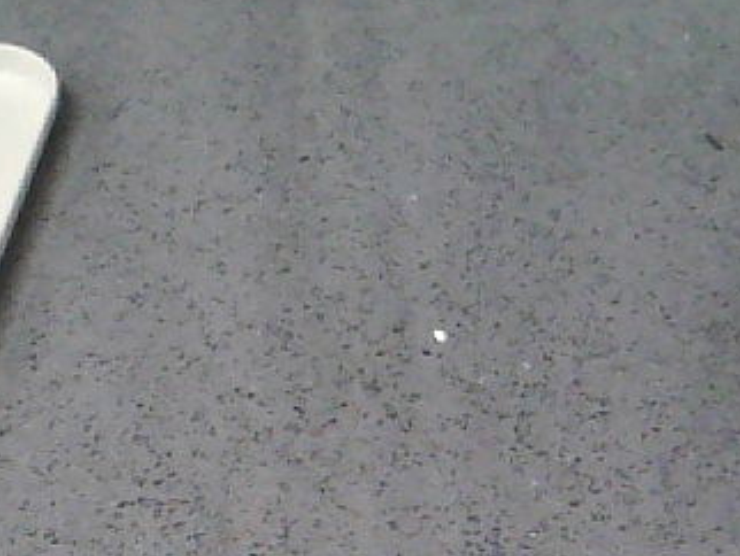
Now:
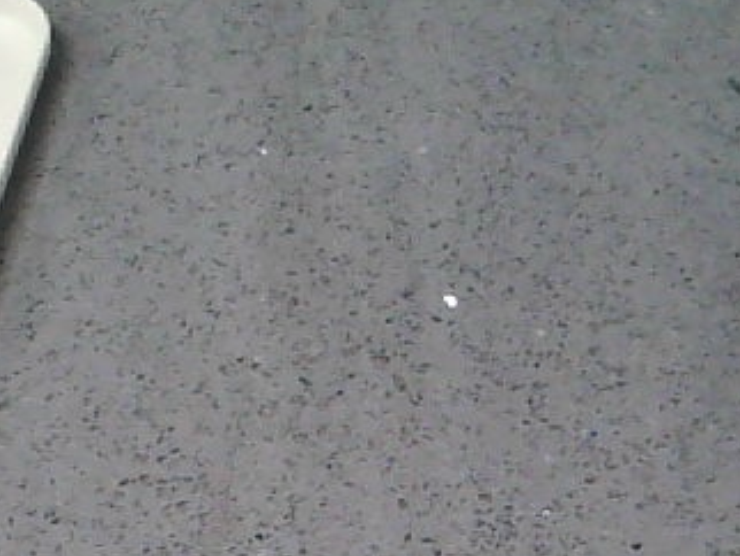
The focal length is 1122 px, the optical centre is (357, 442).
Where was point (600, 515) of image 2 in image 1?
[585, 537]
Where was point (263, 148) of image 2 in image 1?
[260, 194]
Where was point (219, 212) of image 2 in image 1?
[217, 253]
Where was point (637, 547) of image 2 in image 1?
out of view
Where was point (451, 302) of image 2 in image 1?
[440, 336]
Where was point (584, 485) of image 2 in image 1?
[569, 508]
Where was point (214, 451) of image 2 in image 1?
[210, 475]
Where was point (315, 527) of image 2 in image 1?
[309, 547]
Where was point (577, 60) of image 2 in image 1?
[561, 116]
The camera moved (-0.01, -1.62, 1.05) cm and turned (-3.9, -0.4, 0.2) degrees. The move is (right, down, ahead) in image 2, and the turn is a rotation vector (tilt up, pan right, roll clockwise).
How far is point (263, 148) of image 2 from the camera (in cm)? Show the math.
Same point in image 1: (260, 194)
Lens distortion: small
Without the rotation = (260, 194) rotated by (3.9, 0.4, -0.2) degrees = (265, 113)
Shift in y = 113 - 148 = -35 px
Pixels from centre = 113 - 442 = -329 px
Depth = (focal length * move down - pixels from centre * move ahead) / shift = (1122 * (-1.62) - (-329) * 1.05) / (-35) = (-1817.64 - (-345.45)) / (-35) = -1472.19 / (-35) = 42.1 cm
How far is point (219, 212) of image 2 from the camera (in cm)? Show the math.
Same point in image 1: (217, 253)
Lens distortion: small
Without the rotation = (217, 253) rotated by (3.9, 0.4, -0.2) degrees = (222, 174)
Shift in y = 174 - 212 = -38 px
Pixels from centre = 174 - 442 = -268 px
Depth = (focal length * move down - pixels from centre * move ahead) / shift = (1122 * (-1.62) - (-268) * 1.05) / (-38) = (-1817.64 - (-281.4)) / (-38) = -1536.24 / (-38) = 40.4 cm
